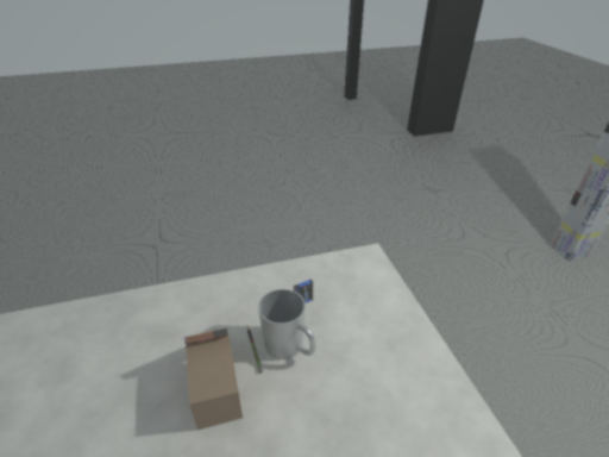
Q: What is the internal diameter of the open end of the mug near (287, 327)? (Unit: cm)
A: 7.3 cm
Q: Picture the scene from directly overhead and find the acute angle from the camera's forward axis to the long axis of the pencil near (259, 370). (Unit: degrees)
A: 19 deg
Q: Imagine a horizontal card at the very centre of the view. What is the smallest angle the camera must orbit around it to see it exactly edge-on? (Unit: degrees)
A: 37 deg
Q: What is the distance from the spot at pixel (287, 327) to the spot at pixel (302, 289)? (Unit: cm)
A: 13.9 cm
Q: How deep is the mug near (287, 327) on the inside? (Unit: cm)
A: 9.4 cm
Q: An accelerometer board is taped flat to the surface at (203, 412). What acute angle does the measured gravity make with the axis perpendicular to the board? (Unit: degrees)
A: 90 deg
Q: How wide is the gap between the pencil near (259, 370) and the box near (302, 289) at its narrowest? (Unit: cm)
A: 9.9 cm
